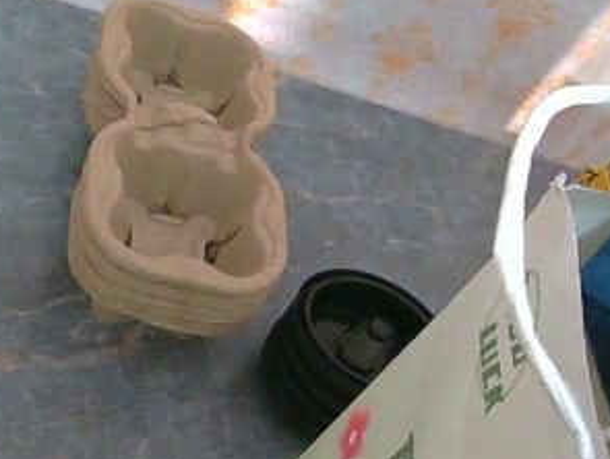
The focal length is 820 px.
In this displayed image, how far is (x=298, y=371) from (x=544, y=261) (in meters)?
0.232

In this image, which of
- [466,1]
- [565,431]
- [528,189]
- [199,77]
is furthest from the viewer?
[528,189]

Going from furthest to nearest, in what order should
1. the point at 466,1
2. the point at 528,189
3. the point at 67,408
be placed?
1. the point at 528,189
2. the point at 466,1
3. the point at 67,408

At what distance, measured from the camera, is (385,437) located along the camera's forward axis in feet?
0.808

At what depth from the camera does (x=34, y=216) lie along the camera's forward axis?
0.458 meters

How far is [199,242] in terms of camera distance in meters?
0.446

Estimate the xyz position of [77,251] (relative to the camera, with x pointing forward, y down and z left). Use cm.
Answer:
(38.6, 1.0, 11.0)

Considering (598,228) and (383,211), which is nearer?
(598,228)

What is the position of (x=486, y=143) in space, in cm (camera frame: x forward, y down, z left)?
(72.7, -7.2, -15.4)

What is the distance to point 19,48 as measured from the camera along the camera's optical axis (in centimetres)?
54.2

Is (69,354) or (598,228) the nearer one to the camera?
(598,228)

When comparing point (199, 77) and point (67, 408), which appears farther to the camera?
point (199, 77)

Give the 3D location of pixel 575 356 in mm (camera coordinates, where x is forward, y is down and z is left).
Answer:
(176, 27, -57)

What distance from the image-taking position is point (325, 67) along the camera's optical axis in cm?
69.0

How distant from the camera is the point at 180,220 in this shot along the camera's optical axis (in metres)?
0.452

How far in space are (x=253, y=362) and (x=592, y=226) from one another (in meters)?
0.279

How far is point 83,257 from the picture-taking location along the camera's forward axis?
38.1 centimetres

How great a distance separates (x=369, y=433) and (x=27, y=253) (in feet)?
0.845

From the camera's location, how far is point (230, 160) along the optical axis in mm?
447

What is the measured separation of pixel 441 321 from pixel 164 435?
0.711 feet

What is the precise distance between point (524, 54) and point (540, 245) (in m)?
0.539

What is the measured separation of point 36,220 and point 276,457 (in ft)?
0.628

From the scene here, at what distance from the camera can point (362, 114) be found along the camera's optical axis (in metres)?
0.670
